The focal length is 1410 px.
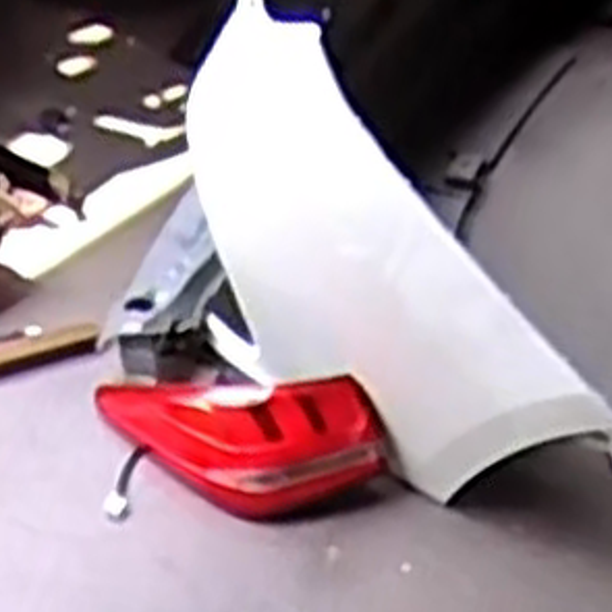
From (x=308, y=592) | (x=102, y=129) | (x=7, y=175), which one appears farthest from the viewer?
(x=102, y=129)

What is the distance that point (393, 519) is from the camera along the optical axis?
1.724 m

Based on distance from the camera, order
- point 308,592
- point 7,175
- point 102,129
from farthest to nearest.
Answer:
point 102,129 > point 7,175 > point 308,592

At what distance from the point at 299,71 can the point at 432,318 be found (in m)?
0.311

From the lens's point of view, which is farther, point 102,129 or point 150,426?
point 102,129

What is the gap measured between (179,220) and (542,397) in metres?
0.586

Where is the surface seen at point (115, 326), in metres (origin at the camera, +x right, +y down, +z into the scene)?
(-0.243, 0.027, 1.794)

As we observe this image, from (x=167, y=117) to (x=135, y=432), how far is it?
2.327 feet

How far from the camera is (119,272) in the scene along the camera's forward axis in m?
1.974

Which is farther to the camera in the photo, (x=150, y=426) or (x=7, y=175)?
(x=7, y=175)

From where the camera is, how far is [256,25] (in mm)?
1557

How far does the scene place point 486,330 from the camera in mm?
1554

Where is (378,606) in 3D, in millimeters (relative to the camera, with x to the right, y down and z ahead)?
(85, 351, 1632)

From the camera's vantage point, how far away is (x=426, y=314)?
1588mm

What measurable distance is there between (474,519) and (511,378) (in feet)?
0.871

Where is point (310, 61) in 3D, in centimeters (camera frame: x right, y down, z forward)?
(0.3, -24.7, 146.7)

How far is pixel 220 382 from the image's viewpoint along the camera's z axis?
1729 mm

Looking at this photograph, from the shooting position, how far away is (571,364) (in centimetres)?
153.4

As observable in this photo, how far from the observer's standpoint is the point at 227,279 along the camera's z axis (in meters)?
1.806

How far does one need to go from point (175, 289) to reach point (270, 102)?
1.216ft

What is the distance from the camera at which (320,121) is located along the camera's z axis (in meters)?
1.515

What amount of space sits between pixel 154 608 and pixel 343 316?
1.335 feet
